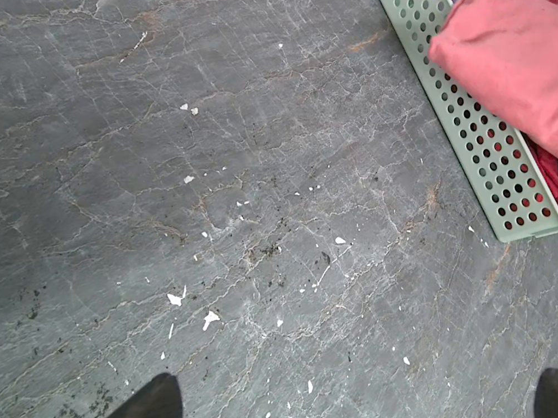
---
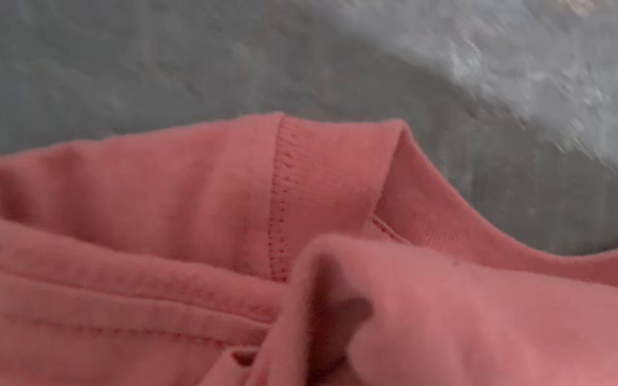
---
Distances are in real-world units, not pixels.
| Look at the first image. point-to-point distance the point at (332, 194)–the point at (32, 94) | 0.21 m |
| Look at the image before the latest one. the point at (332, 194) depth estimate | 0.32 m |
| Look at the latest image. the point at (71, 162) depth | 0.08 m |
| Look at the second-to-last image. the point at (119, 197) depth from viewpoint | 0.26 m |
